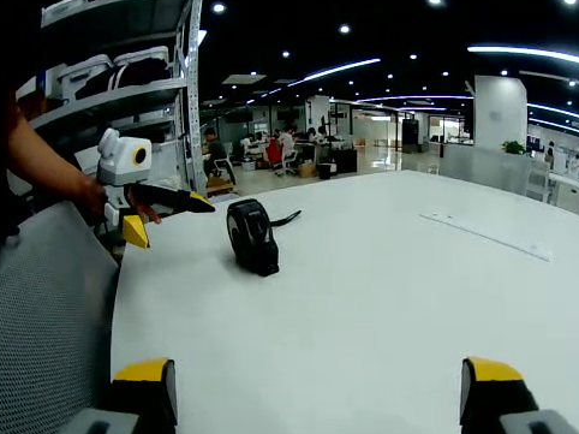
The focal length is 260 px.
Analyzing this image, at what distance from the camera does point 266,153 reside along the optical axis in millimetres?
5578

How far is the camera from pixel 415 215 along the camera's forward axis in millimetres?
506

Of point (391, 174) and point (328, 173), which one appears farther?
point (328, 173)

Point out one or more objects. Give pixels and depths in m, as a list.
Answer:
- tape measure (252, 236): 0.328 m

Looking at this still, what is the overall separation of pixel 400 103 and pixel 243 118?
12.794 ft

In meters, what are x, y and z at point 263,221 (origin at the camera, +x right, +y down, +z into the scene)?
(-0.034, 0.006, 0.333)

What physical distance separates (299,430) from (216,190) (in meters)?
3.288

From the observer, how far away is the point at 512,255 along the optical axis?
0.986 feet

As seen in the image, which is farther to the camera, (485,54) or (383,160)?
(383,160)

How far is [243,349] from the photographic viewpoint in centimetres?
20.6

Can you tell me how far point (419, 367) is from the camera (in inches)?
6.33

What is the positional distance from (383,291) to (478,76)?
5.935m

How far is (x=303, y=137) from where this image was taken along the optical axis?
580.4cm

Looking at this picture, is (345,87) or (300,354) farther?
(345,87)

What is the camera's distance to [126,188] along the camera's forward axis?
0.311 m

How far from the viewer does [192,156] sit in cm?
108.6

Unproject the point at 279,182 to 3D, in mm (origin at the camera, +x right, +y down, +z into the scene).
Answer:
(-188, -624, 4528)

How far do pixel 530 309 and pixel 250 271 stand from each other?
1.222 ft
